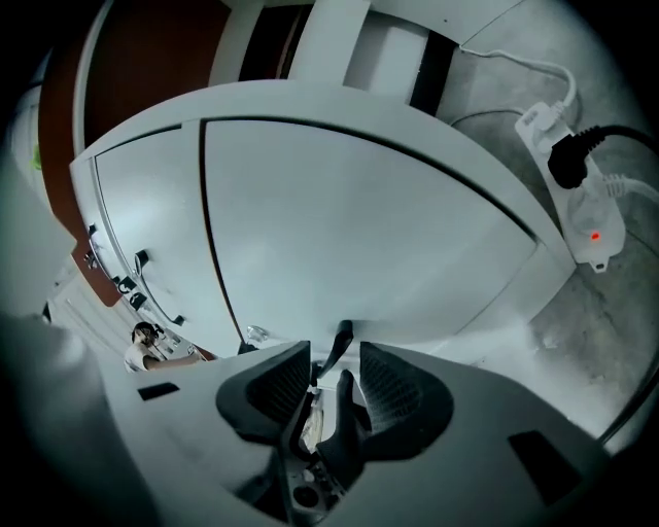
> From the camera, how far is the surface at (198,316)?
Depth: 0.129 metres.
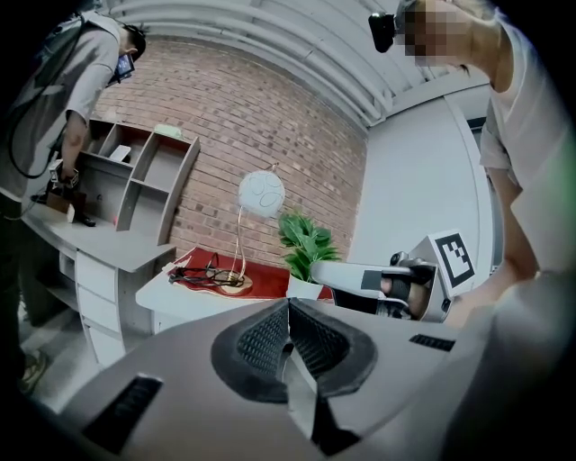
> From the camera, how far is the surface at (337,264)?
Depth: 0.137 metres.
